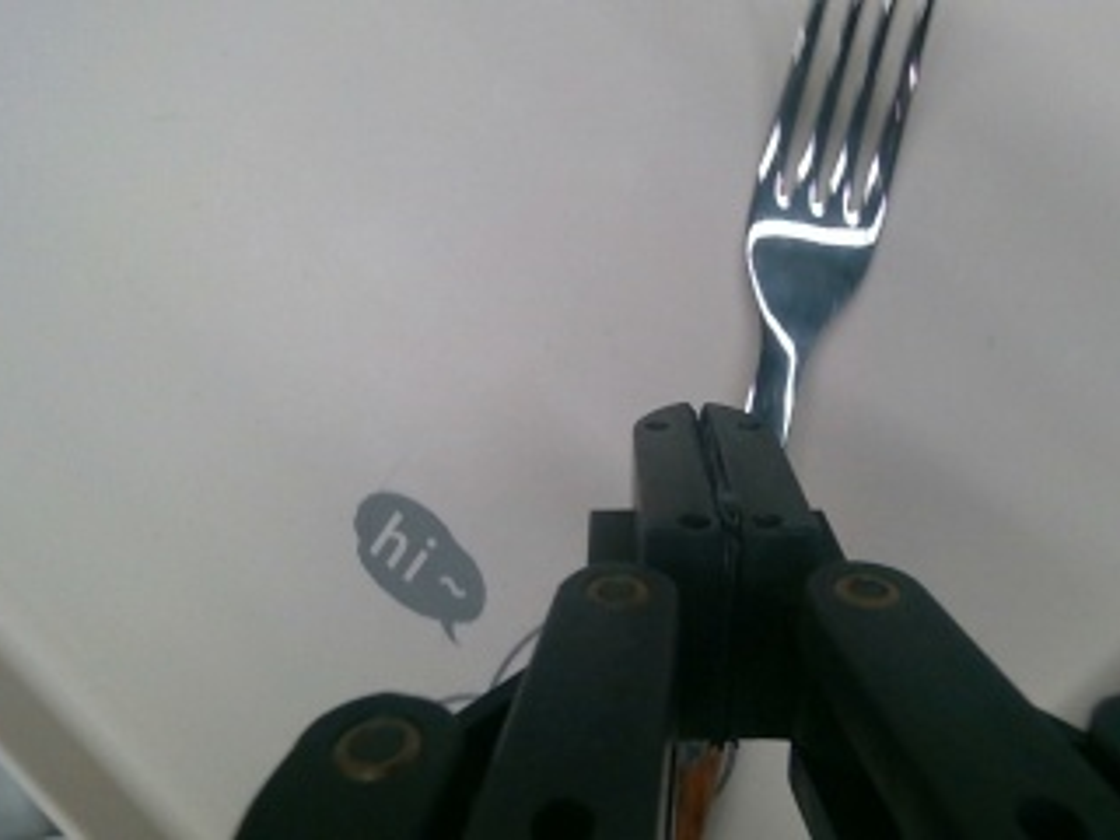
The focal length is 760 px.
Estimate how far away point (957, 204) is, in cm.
14.2
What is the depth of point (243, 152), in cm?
15.6
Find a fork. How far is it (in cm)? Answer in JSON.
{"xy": [817, 218], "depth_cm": 14.4}
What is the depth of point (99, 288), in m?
0.160
